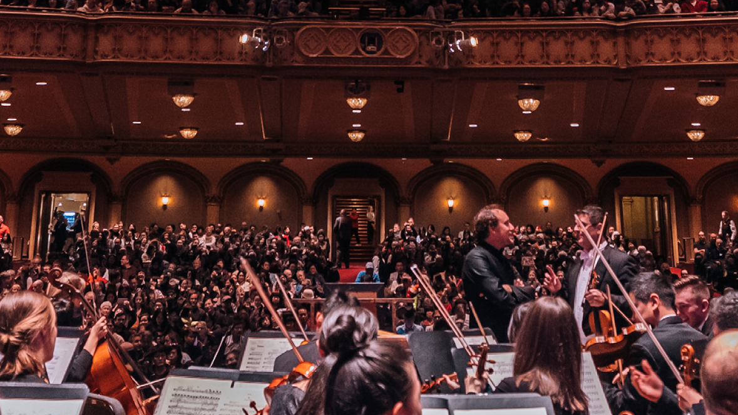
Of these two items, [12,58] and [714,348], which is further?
[12,58]

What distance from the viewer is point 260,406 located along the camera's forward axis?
3.07 meters

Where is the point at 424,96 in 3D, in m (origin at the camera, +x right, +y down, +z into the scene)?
(1.06, -2.13, 14.82)

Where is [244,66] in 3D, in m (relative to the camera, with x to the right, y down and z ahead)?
(-2.19, -2.47, 13.62)

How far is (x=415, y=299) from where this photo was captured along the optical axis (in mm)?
9847

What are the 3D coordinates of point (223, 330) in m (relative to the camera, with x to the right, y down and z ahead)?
(-1.74, 1.48, 9.12)

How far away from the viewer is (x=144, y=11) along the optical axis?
45.3ft

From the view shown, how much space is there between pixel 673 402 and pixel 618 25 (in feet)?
39.0

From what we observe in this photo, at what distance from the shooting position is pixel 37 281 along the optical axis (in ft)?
26.7

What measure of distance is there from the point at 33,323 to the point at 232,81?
1203cm

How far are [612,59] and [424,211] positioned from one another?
255 inches

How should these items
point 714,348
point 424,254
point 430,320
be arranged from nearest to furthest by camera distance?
point 714,348 → point 430,320 → point 424,254

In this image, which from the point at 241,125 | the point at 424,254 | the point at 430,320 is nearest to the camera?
the point at 430,320

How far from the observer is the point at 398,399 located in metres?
1.51

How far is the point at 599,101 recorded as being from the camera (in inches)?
586

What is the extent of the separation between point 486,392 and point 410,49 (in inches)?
440

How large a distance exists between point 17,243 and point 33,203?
100 centimetres

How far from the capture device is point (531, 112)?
15.6m

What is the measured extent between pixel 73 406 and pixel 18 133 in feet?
54.6

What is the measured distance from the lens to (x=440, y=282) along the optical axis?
11.3m

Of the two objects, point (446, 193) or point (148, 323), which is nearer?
point (148, 323)

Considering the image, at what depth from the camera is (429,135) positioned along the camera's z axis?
17.2m

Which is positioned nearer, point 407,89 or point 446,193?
point 407,89
